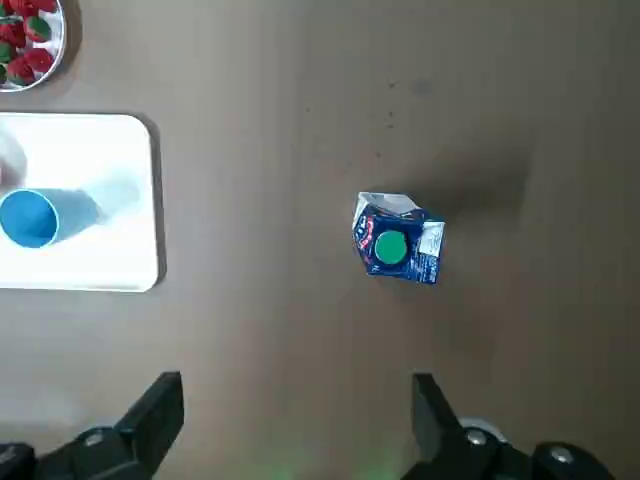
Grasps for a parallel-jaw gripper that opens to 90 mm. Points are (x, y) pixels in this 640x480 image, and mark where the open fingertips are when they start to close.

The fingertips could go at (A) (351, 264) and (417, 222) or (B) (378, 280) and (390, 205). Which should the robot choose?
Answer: B

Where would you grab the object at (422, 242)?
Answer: [[384, 280], [415, 205]]

